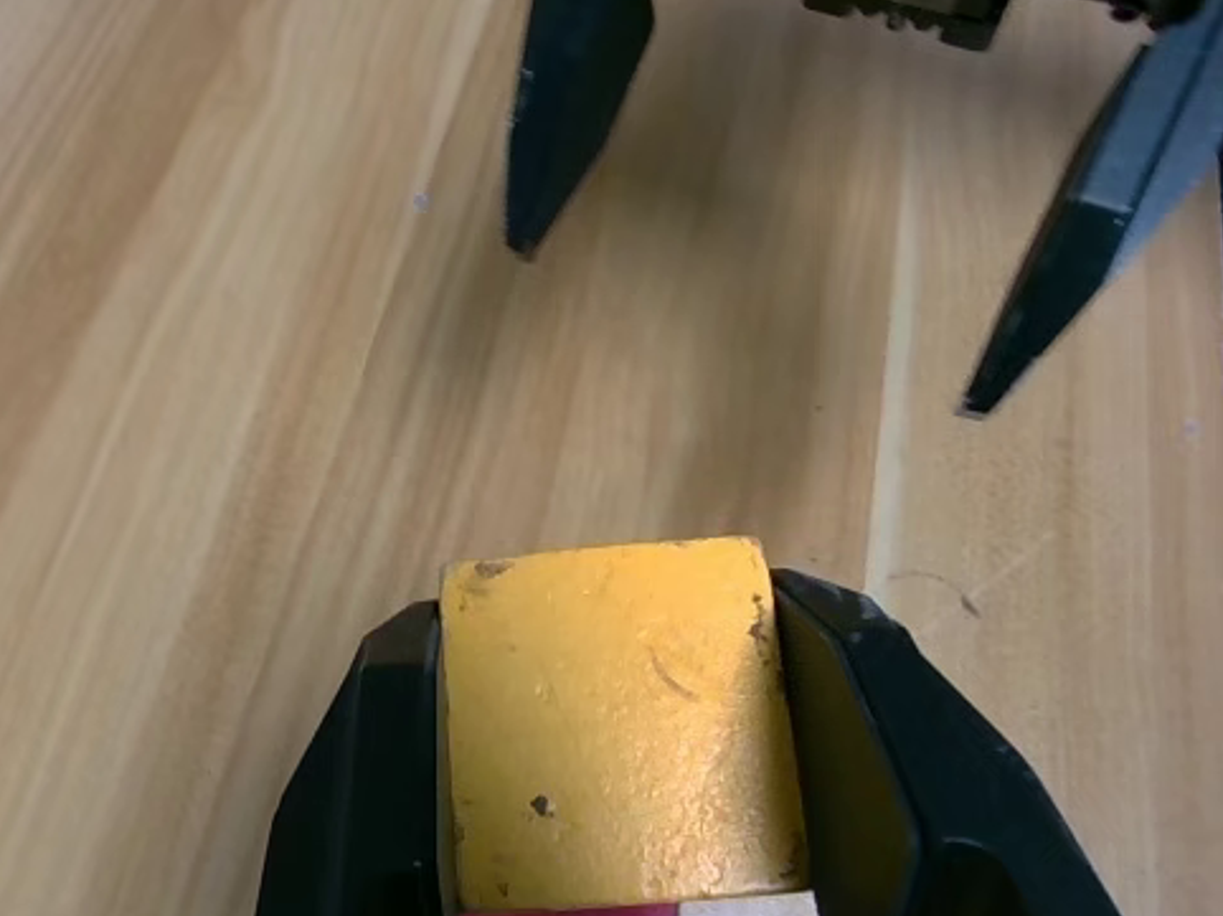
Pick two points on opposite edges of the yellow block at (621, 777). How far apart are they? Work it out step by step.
True size ≈ 4.2 cm
Edges: (602, 550), (633, 904)
Size in the image = √((633 - 602)² + (904 - 550)²) = 355 px
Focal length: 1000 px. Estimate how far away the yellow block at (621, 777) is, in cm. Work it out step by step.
Depth = focal length × true size / size in the image = 1000 × 4.2 / 355 = 11.8 cm
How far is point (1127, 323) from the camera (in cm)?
27.5
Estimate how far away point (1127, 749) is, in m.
0.234
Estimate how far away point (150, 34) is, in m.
0.321
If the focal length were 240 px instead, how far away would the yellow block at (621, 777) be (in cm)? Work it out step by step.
Depth = focal length × true size / size in the image = 240 × 4.2 / 355 = 2.8 cm
